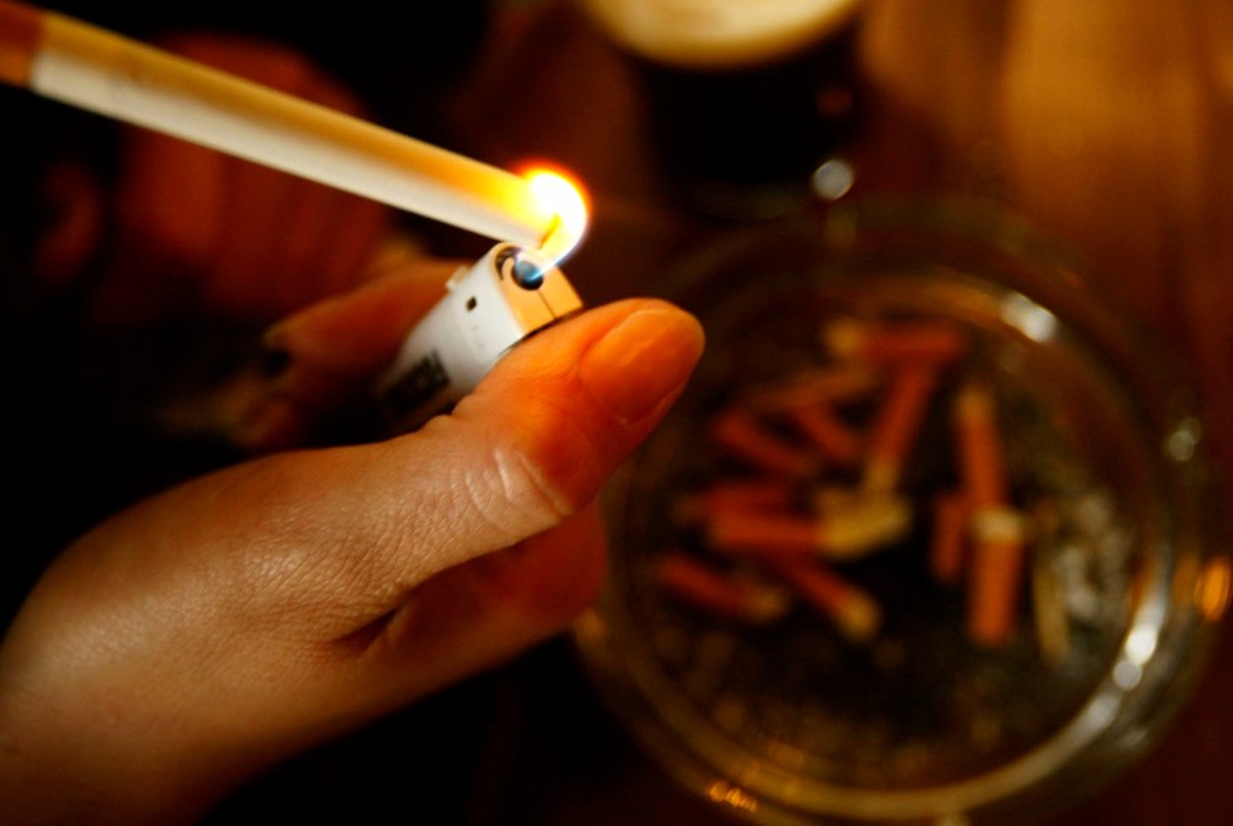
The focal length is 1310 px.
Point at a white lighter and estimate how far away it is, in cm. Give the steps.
Location: (473, 332)
Opposite edges: (382, 414), (550, 260)
Size in the image = sqrt((550 - 382)^2 + (414 - 260)^2) = 228 px
True size: about 2.8 cm
Distance from the camera = focal length * true size / size in the image = 1310 * 2.8 / 228 = 16.1 cm
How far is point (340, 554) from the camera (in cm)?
15.5
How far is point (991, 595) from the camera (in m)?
0.24
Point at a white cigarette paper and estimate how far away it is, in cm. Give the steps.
Location: (287, 132)
Opposite edges: (40, 49), (574, 239)
Size in the image = sqrt((574 - 40)^2 + (239 - 49)^2) = 567 px
True size: about 5.6 cm
Distance from the camera = focal length * true size / size in the image = 1310 * 5.6 / 567 = 12.9 cm
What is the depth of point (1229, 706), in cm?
23.1
